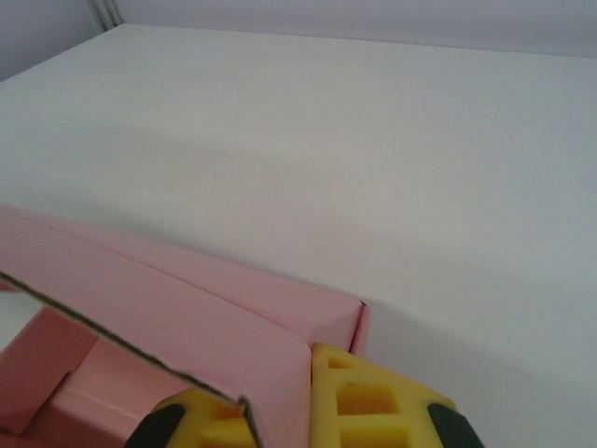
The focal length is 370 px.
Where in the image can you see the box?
(187, 309)

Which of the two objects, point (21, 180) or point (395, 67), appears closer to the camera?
point (21, 180)

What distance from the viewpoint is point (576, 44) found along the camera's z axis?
404 millimetres

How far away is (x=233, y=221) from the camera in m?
0.266

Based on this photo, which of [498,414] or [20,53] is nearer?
[498,414]

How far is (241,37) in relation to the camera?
535mm

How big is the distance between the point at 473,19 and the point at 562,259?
0.367 meters

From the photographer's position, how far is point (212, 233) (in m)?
0.260

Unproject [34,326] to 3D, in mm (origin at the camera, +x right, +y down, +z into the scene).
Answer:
(-127, 49, 172)

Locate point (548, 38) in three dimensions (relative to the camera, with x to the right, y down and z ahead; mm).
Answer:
(284, -212, 414)

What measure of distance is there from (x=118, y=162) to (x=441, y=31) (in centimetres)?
41.7

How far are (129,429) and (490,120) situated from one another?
1.121 ft

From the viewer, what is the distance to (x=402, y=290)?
0.688 feet

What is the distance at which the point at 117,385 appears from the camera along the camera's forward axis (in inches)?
7.20

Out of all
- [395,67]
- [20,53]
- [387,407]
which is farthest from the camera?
[20,53]

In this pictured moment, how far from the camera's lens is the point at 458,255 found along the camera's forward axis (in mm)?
222

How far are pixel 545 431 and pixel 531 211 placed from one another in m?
0.138

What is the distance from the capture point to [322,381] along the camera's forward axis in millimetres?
72
